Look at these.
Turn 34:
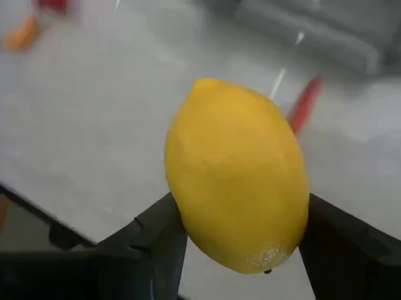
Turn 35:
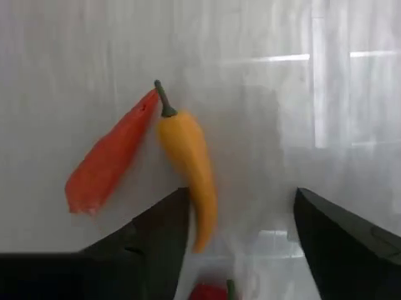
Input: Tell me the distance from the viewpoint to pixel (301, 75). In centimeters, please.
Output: ~9.7 centimetres
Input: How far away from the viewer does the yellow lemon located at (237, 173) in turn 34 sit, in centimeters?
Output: ~8.5 centimetres
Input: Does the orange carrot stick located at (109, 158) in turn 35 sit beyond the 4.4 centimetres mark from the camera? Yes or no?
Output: yes
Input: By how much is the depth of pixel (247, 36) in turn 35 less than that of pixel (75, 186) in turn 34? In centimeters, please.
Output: 23.2 centimetres
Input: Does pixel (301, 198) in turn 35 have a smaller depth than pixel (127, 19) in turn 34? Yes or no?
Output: yes
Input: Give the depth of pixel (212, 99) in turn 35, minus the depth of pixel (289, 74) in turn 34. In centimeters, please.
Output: -13.7 centimetres
